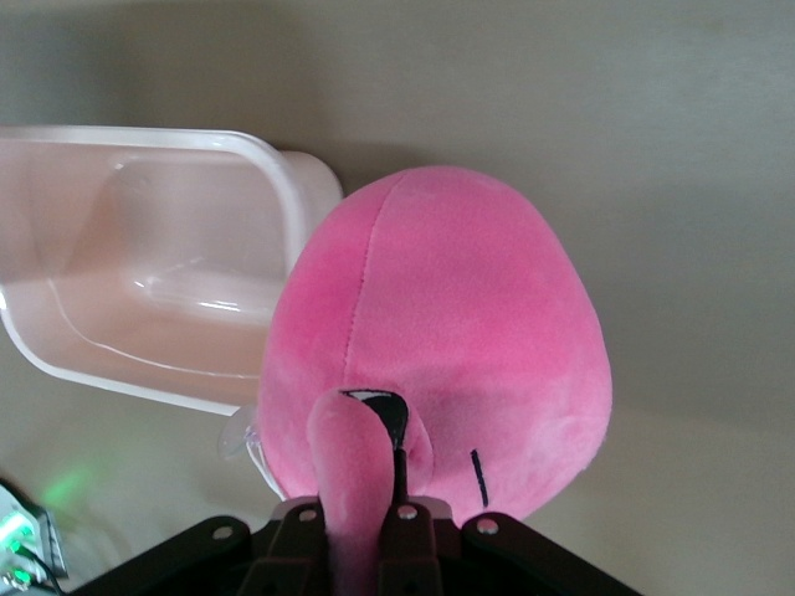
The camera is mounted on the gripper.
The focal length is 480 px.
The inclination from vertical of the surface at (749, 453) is 90 deg.
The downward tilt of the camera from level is 64 deg.
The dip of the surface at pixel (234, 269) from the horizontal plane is 1 deg.
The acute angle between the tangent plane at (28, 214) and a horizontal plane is 89 deg.
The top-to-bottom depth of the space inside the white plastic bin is 0.139 m.
